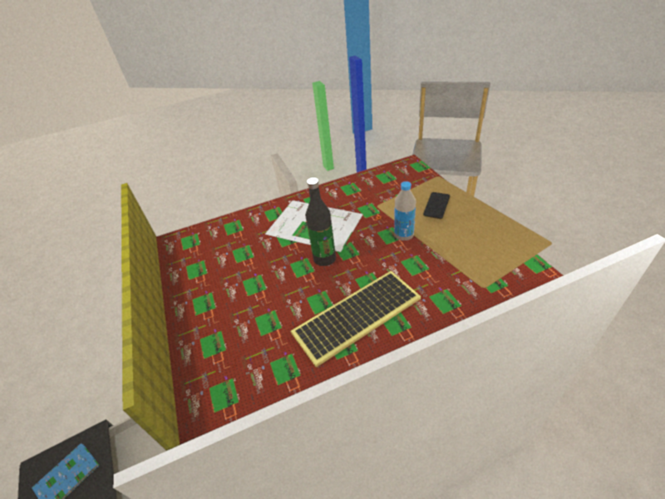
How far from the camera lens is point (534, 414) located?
1.34 metres

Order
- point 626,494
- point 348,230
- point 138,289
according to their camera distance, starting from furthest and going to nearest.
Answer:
point 626,494 → point 348,230 → point 138,289

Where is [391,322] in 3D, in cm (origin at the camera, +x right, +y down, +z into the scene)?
(16.4, 20.1, 106.0)

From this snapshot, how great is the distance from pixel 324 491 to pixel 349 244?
2.337 ft

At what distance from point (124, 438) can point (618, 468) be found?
77.61 inches

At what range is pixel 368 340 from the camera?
1.02 m

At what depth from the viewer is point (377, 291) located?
112.2cm

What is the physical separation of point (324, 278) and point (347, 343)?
259mm

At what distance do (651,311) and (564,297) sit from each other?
1.77m

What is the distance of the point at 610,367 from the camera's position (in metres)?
1.86

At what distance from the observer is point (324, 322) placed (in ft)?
3.48

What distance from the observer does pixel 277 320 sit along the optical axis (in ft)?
3.62

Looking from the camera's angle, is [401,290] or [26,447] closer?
[401,290]

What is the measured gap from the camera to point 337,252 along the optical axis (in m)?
1.28

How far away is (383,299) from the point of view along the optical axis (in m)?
1.10

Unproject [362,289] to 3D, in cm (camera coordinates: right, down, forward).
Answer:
(8.7, 11.7, 113.9)

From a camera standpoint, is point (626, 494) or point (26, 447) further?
point (26, 447)
